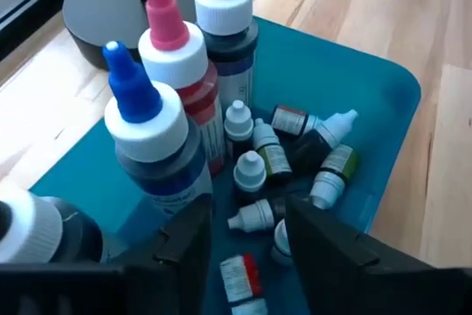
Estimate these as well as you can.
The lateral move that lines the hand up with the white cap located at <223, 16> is 13 millimeters left.
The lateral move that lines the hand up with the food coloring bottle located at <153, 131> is 34 millimeters left.
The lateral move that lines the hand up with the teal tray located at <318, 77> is 44 millimeters right.
